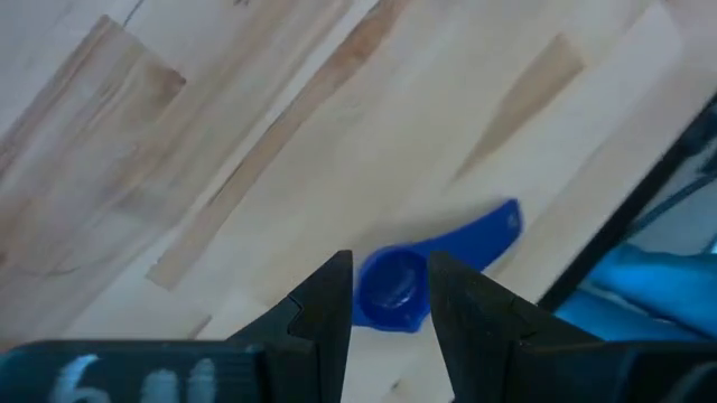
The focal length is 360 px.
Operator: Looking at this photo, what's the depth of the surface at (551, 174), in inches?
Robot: 9.9 in
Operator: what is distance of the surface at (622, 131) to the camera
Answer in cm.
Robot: 25.9 cm
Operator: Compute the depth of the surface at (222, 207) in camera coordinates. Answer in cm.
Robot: 20.0 cm
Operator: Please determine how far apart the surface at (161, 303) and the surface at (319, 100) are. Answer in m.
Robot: 0.146 m
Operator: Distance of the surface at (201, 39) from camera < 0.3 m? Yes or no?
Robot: Yes
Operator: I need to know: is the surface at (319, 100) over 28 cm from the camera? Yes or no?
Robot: No
